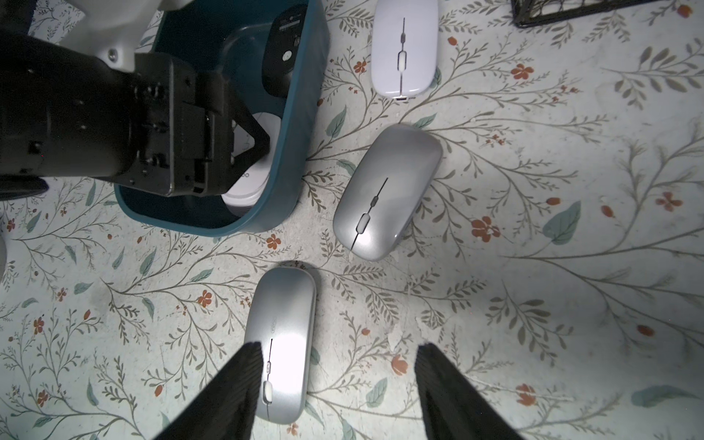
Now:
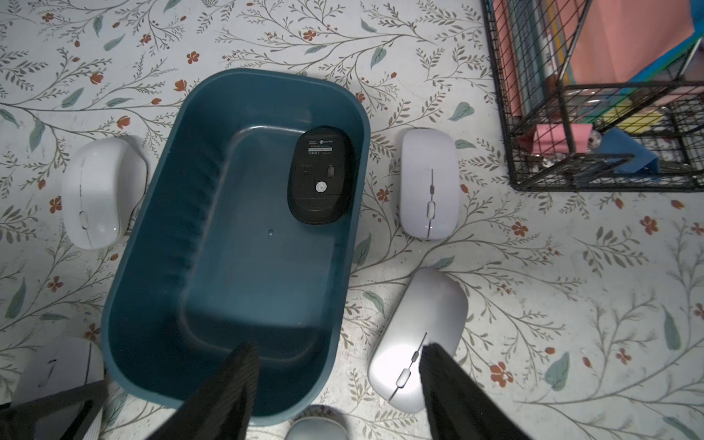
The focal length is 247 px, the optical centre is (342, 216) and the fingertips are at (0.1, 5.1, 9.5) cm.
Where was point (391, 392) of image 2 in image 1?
[352, 240]
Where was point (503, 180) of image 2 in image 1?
[504, 21]
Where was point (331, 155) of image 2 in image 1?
[298, 27]
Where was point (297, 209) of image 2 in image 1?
[268, 83]
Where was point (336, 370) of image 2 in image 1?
[308, 231]
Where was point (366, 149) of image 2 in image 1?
[320, 9]
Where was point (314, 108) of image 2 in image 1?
out of view
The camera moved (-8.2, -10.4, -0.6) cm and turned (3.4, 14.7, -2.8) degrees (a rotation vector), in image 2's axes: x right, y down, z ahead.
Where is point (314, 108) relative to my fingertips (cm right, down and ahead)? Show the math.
Same point in image 1: out of view, so can't triangulate
Estimated depth ≈ 23.8 cm
Right of the camera ≈ -2.7 cm
Down from the camera ≈ -9.8 cm
From the fingertips = (right, down, depth) − fingertips = (-2.7, -9.8, 23.8) − (0.1, 5.1, 9.5) = (-2.8, -14.9, 14.3) cm
Between the fingers? no
